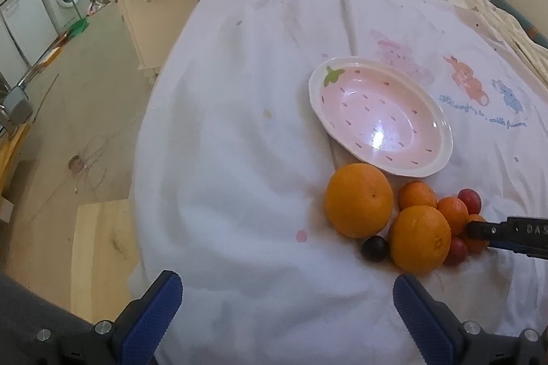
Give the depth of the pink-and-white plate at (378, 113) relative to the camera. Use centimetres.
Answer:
Approx. 29.7 cm
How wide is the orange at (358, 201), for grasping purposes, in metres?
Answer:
Approx. 0.058 m
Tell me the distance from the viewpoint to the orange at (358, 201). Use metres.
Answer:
Approx. 0.189 m
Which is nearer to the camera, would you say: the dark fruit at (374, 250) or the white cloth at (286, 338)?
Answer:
The white cloth
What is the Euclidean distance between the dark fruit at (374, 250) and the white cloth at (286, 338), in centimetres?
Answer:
Approx. 10.2 cm
